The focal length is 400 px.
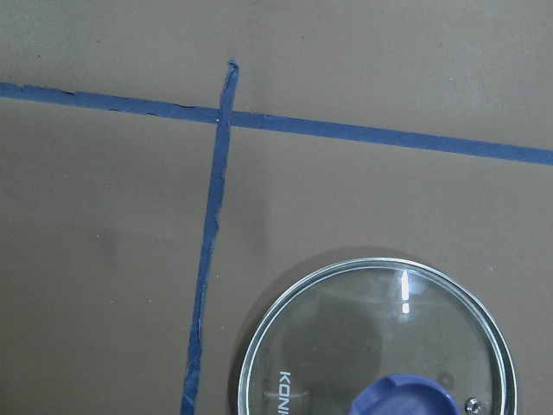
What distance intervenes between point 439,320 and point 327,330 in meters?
0.073

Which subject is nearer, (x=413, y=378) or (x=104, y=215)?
(x=413, y=378)

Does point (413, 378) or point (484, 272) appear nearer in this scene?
point (413, 378)

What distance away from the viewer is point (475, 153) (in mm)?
266

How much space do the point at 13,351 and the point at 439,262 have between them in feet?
0.915

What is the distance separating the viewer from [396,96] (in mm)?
265

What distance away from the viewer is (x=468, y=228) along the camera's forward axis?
264 millimetres

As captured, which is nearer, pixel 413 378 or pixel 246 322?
pixel 413 378

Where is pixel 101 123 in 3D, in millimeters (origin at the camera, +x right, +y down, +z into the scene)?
(-113, -56, 259)

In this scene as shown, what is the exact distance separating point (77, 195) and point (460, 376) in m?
0.272

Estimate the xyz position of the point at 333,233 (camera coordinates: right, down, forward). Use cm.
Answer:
(3.6, 1.6, 26.1)

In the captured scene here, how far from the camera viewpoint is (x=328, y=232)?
26.1 centimetres

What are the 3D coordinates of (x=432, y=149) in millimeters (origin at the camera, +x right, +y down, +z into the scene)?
(102, -40, 265)

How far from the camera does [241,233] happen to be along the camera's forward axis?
25.9cm

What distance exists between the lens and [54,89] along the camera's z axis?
259 millimetres

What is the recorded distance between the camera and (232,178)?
260 mm

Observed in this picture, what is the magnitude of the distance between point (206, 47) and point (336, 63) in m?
0.086

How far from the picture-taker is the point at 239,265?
0.258 metres

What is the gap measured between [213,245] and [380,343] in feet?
0.409

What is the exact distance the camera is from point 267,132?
0.859 ft

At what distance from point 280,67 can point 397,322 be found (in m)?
0.183
